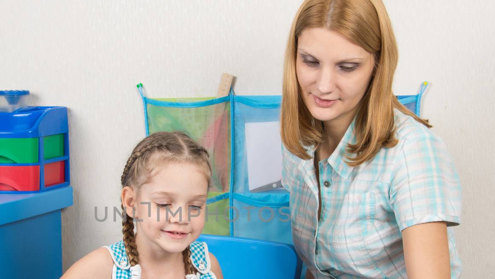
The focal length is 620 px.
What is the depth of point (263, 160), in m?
1.62
